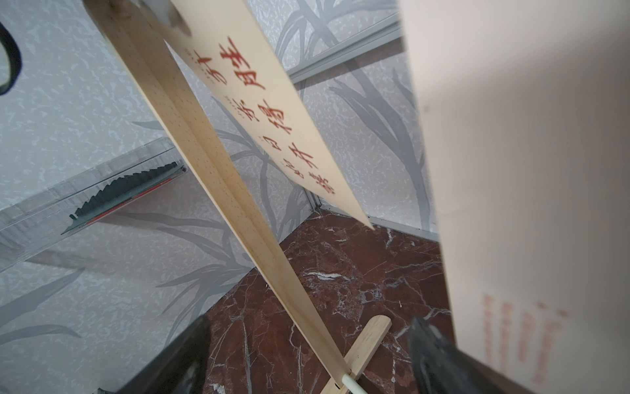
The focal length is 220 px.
How far is the spot at <433, 270> from me, looking through this camera?
around 42.3 centimeters
need distance the spot at <394, 259> to the spot at <269, 213>
around 41.4 centimeters
For the spot at <269, 213> and the spot at <82, 317>, whose distance to the camera is larger?
the spot at <269, 213>
How much further from the lens than the spot at <332, 323> is the spot at <153, 325>?
around 15.4 centimeters
Where along the depth axis is the spot at <394, 259>, counting from the camera?
around 47.9 centimeters
